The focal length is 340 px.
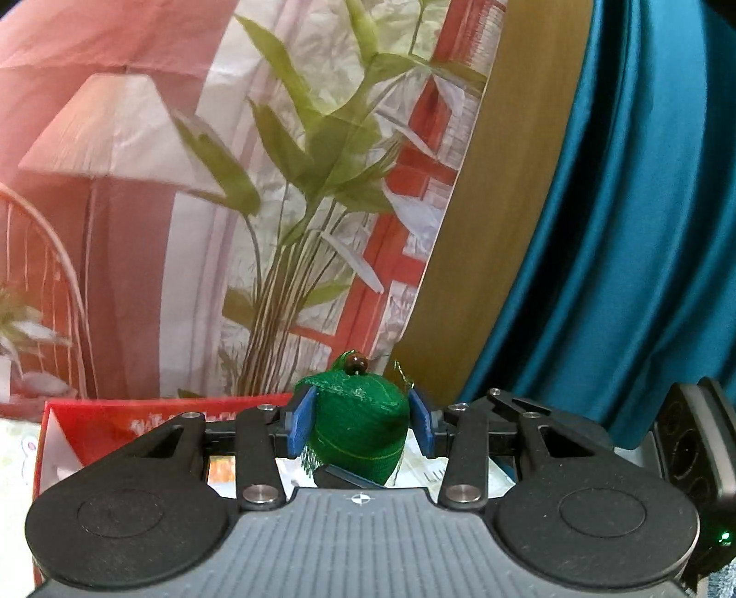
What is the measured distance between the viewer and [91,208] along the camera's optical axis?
287 millimetres

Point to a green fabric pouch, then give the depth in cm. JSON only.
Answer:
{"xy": [357, 437], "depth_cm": 13.3}

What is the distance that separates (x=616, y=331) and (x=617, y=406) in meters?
0.12

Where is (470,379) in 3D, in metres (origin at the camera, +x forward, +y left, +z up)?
(0.755, -0.250, -0.161)

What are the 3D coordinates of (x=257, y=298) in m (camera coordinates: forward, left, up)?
(0.468, 0.146, 0.015)

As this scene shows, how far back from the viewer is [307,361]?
1.817 ft

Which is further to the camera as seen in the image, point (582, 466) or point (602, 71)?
point (602, 71)

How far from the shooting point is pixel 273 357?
53.0 centimetres

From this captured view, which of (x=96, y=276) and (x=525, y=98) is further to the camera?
(x=525, y=98)

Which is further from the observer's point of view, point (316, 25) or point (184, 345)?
point (184, 345)

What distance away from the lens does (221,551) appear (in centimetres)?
4.3

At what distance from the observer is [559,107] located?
52.2 cm

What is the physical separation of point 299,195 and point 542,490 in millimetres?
417

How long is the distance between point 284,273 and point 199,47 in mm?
318

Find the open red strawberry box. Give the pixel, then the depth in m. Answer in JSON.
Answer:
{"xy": [115, 418], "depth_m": 0.252}

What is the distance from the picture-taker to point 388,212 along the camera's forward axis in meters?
0.47

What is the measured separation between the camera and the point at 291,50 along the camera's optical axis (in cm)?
30.8

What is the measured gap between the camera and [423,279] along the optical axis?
1.869 ft

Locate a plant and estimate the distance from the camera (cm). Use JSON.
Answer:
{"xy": [299, 184], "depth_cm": 40.6}

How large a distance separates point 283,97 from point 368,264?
265 mm

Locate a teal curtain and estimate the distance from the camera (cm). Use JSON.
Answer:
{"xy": [621, 230], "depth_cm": 41.8}
